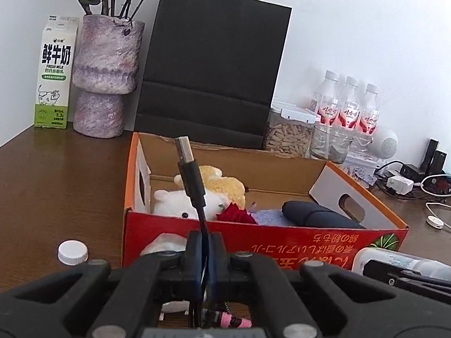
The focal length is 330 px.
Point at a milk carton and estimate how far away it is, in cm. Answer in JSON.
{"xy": [56, 54], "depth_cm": 58.1}
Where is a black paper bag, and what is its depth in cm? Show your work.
Location: (216, 46)
Edge pixels: (147, 54), (275, 82)
Size in pixels = sqrt((275 - 147)**2 + (82 - 54)**2) = 131 px
Actual size ~ 25.0 cm
Depth = focal length * actual size / size in pixels = 330 * 25.0 / 131 = 63.0 cm
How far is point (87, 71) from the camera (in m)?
0.577
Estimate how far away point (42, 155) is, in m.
0.498
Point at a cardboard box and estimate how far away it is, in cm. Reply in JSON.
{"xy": [274, 178], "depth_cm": 53.4}
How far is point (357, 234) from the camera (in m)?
0.316
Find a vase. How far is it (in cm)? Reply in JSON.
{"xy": [104, 66], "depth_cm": 57.1}
